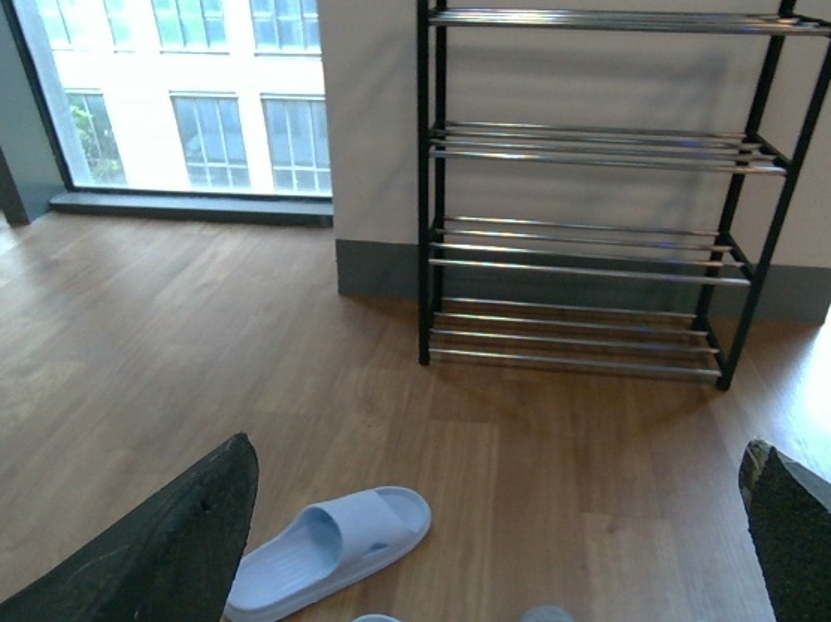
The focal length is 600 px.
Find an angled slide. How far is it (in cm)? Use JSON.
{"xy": [345, 537], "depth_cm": 62.5}
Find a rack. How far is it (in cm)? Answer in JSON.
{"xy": [673, 342], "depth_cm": 104.0}
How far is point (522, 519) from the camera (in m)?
0.720
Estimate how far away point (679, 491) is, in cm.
75.7
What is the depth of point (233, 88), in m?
1.464
